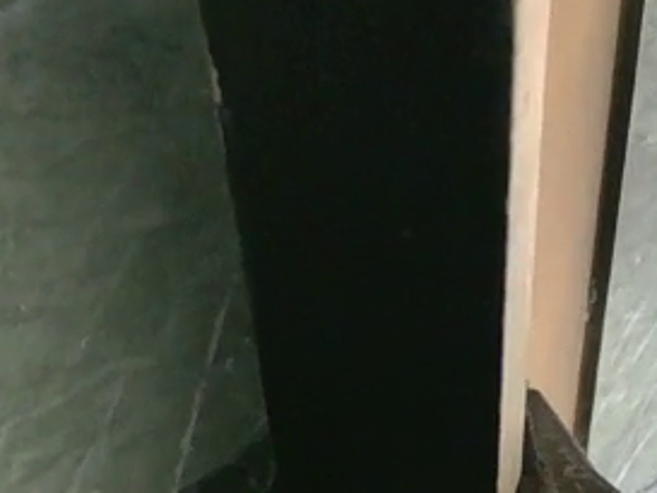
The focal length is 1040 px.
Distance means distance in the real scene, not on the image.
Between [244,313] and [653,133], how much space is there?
292 millimetres

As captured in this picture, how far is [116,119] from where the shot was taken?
0.805 feet

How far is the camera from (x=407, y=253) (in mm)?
76

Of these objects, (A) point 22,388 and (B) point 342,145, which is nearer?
(B) point 342,145

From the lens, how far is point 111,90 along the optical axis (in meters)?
0.241

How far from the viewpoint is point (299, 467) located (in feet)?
0.310

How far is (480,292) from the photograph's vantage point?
0.250ft

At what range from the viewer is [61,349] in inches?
10.25

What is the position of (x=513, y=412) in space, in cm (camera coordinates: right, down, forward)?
(1.7, 1.5, 9.3)

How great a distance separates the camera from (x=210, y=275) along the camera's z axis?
293 millimetres

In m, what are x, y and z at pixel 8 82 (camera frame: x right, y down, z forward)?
(-0.063, -0.033, 0.221)

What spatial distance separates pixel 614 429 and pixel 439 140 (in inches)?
25.30

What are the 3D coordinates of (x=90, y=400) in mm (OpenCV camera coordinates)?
(-60, 40, 275)

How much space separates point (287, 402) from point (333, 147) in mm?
27

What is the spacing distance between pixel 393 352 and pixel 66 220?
0.176 meters

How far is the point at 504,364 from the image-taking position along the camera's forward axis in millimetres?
80

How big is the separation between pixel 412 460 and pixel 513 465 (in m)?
0.014

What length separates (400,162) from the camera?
7.1cm
